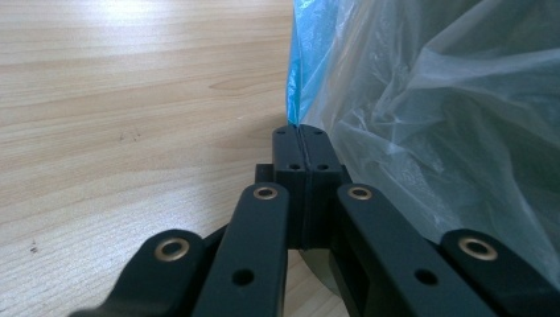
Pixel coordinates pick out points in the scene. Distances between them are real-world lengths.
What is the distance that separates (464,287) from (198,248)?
5.0 cm

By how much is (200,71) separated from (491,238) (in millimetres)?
239

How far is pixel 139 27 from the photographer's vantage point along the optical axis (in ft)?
0.815

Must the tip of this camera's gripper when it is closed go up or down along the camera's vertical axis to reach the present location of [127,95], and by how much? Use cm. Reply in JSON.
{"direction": "up", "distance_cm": 4.2}

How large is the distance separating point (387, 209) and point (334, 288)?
14.3 centimetres

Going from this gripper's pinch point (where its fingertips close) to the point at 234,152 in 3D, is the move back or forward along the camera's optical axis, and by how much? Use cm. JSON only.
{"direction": "forward", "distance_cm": 11.4}

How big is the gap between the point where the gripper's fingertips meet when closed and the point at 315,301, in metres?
0.129

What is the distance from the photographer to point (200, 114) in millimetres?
228

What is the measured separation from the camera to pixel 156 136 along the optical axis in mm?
204

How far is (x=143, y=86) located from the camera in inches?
8.68

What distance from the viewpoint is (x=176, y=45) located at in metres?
0.255

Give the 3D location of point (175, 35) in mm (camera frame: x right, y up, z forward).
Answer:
(-96, 113, 260)

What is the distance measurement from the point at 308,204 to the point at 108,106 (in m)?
0.179

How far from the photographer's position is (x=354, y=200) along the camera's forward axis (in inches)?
2.97

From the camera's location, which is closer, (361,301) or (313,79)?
(361,301)

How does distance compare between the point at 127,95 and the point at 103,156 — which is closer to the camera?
the point at 103,156

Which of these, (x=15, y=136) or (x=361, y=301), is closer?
(x=361, y=301)

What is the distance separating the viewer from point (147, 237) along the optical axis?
170 millimetres

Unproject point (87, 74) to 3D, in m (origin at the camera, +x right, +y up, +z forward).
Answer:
(-0.140, 0.061, 0.208)

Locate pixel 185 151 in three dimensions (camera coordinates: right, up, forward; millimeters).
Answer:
(-68, 5, 207)

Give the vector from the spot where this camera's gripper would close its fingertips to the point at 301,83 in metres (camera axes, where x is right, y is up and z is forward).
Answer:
(0.007, 0.035, 0.047)

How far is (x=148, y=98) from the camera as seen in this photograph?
0.711ft

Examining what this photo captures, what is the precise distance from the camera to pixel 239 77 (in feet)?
0.866

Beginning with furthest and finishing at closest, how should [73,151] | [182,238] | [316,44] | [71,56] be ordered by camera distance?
[71,56], [73,151], [316,44], [182,238]

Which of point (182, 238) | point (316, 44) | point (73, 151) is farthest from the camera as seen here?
point (73, 151)

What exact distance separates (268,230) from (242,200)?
0.048 ft

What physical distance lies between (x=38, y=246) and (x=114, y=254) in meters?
0.036
